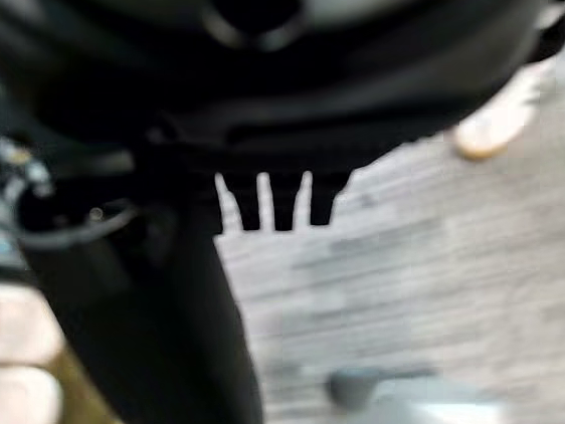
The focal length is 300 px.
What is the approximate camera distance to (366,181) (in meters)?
0.63

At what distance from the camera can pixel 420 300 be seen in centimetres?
52.1

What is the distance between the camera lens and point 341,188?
12.3 cm

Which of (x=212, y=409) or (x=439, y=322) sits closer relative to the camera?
(x=212, y=409)

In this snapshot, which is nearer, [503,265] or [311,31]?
[311,31]

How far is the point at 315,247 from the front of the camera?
61.5cm

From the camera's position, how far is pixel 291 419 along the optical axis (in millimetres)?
522

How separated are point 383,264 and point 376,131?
1.800ft

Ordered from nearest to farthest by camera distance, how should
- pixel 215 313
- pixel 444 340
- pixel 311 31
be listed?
1. pixel 311 31
2. pixel 215 313
3. pixel 444 340

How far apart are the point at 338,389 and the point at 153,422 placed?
535 millimetres

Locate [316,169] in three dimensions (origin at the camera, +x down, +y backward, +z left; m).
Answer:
(-0.009, -0.067, -0.007)

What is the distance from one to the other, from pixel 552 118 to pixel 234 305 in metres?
0.73

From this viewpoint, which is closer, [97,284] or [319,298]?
[97,284]

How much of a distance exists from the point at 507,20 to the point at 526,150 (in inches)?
26.06

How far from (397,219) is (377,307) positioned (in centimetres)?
17.3

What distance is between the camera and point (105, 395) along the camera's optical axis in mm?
64

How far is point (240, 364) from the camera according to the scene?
74mm

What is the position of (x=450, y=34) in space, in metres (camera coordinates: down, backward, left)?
(-0.025, -0.044, -0.023)

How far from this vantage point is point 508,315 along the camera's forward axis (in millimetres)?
477

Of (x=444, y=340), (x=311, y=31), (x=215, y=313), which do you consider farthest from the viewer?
(x=444, y=340)

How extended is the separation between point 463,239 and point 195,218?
0.59 m

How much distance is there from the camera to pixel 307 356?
0.55m

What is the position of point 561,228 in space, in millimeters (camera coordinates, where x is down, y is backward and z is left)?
(28, -499, -462)
